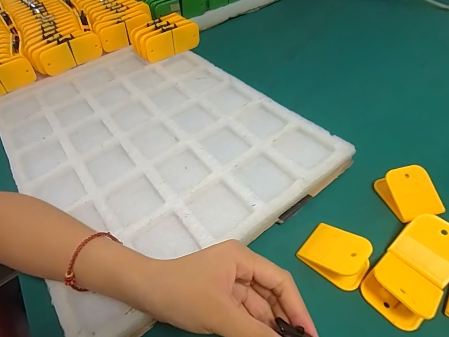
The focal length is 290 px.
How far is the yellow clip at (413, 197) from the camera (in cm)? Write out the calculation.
Edge pixels: (374, 183), (445, 212)
Physical size ≈ 8.4 cm
Apparent size = √((445 - 374)² + (212 - 183)²) = 77 px
Distance = focal length × physical size / apparent size = 290 × 8.4 / 77 = 31.6 cm
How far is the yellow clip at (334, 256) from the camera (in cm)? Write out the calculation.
Edge pixels: (311, 232), (366, 273)
Physical size ≈ 6.6 cm
Apparent size = √((366 - 311)² + (273 - 232)²) = 69 px
Distance = focal length × physical size / apparent size = 290 × 6.6 / 69 = 27.7 cm
